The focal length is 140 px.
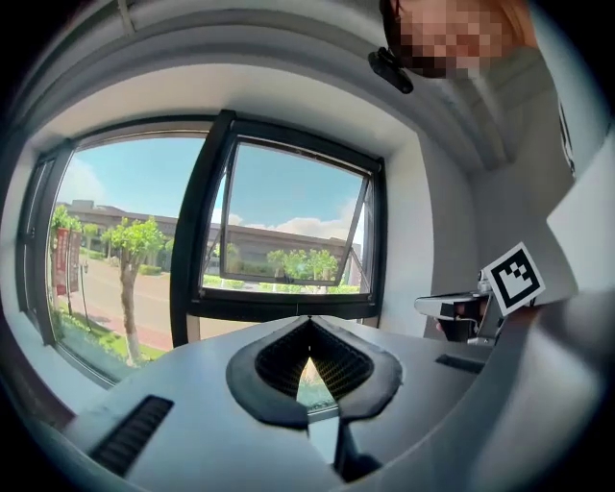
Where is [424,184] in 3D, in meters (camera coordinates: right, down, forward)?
(0.513, -0.273, 0.519)

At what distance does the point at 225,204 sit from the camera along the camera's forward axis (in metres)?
0.677

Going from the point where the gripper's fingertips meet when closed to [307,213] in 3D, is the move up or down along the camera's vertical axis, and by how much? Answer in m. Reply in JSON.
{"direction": "up", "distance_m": 0.237}

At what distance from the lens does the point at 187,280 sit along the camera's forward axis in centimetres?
43.1

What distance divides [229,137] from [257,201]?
0.338m

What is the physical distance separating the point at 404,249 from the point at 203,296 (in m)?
0.877

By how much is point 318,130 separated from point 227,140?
0.452 m

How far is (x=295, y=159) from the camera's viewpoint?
753 mm

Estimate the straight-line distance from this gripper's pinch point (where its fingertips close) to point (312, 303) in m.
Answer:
0.534

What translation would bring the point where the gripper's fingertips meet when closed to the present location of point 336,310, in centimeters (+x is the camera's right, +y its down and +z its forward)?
(12.2, 24.6, 52.5)

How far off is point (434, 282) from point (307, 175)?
2.672 feet

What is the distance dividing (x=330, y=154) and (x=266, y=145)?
329 millimetres

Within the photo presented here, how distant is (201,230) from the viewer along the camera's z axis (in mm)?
478

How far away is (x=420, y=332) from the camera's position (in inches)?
17.69

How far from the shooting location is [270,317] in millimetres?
548

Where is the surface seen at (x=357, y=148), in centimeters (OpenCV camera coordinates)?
(28.8, -57.2, 73.3)

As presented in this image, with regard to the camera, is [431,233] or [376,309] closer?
[431,233]

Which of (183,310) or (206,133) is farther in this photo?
(206,133)

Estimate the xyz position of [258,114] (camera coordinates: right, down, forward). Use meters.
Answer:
(-0.241, -0.642, 0.546)

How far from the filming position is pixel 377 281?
0.700m

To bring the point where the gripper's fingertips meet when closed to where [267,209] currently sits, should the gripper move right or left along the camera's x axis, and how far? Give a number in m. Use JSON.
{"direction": "left", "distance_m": 0.225}

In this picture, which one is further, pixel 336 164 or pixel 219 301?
pixel 336 164

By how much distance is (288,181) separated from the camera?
758 millimetres

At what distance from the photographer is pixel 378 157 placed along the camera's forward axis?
2.530 feet

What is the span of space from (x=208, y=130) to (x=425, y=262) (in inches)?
46.40
